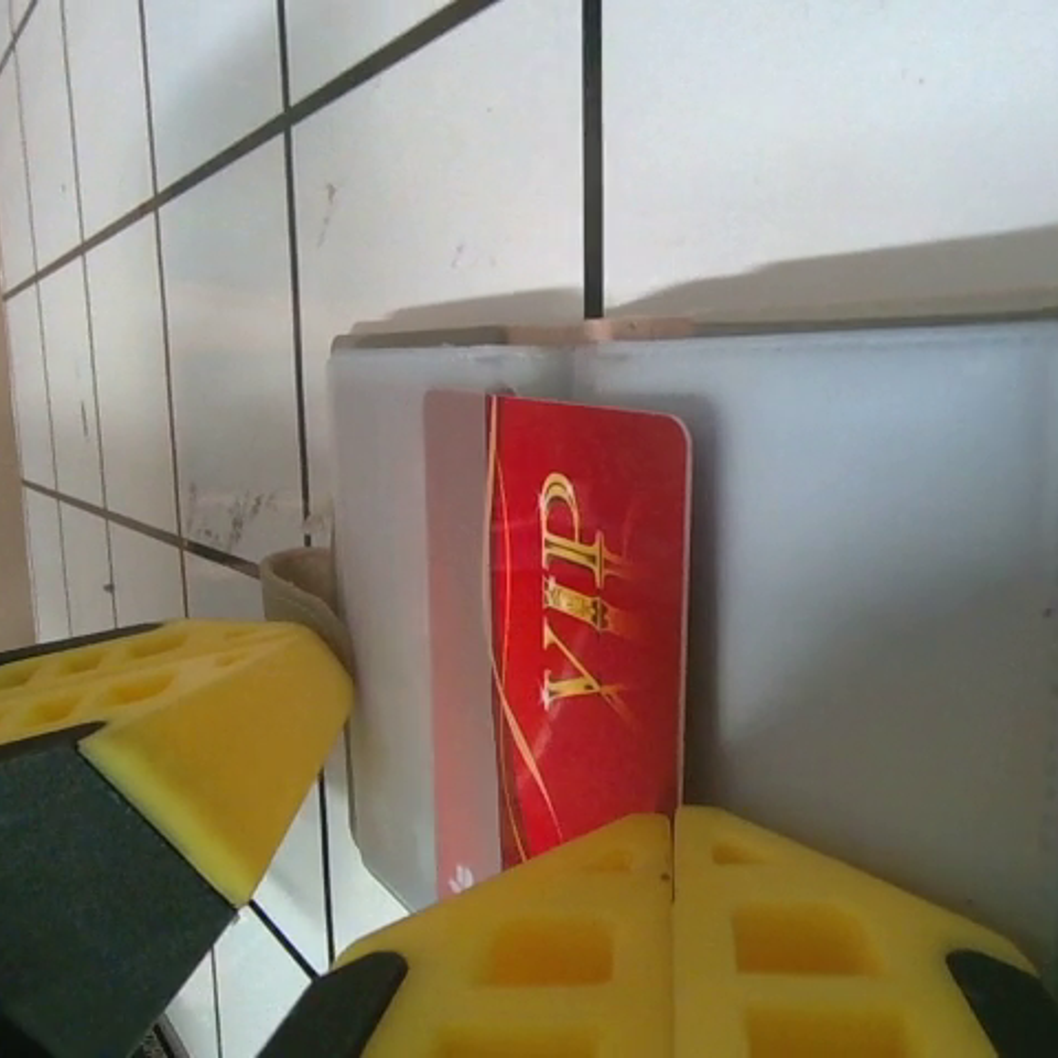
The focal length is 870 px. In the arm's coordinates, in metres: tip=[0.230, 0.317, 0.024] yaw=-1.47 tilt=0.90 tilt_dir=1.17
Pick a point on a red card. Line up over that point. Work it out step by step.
Red card: pixel (591, 640)
Where the gripper would land: (756, 825)
Offset right in the picture ≈ -0.011 m
Offset up in the picture ≈ 0.022 m
Picture right, in the arm's axes = (cos(yaw), sin(yaw)) = (cos(-1.47), sin(-1.47)) = (0.101, -0.995)
Picture up, in the arm's axes = (-sin(yaw), cos(yaw)) = (0.995, 0.101)
Move = offset right × picture right + offset up × picture up = -0.011 × (0.101, -0.995) + 0.022 × (0.995, 0.101) = (0.021, 0.013) m
New position = tip + move = (0.230, 0.317) + (0.021, 0.013) = (0.251, 0.330) m
Length of the move = √(0.021² + 0.013²) = 0.025 m
Lined up to begin with (within 0.02 m)? 0.025 ≥ 0.02, so no
